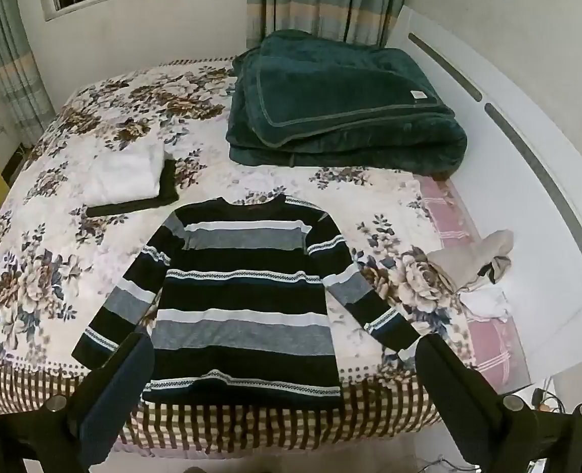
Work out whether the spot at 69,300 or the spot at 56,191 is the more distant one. The spot at 56,191 is deeper.
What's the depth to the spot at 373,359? Estimated at 68.8 centimetres.
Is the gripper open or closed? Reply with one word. Open
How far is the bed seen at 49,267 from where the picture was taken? Roughly 76.8 centimetres.
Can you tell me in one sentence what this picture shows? A striped long-sleeved sweater is spread out on a bed with a floral cover, with a folded dark green blanket and a few other cloth items around it, and two dark gripper fingers in the foreground.
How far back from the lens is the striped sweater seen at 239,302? Somewhere near 74.3 centimetres.
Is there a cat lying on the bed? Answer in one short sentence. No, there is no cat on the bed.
